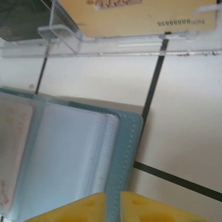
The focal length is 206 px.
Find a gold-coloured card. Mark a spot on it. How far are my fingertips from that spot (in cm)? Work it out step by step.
Where the fingertips would meet: pixel (113, 202), depth ≈ 9.3 cm
Gold-coloured card: pixel (145, 13), depth ≈ 11.1 cm
Ahead = object depth - fingertip depth = 11.1 - 9.3 = 1.8 cm
Right of the fingertips ≈ 1.8 cm
Down from the fingertips ≈ -9.6 cm
Total distance = √(ahead² + right² + down²) = √(1.8² + 1.8² + (-9.6)²) = 9.9 cm
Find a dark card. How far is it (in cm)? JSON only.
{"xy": [10, 15], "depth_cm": 15.4}
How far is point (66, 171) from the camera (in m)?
0.14
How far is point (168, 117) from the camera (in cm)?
11.5
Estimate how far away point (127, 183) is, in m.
0.12
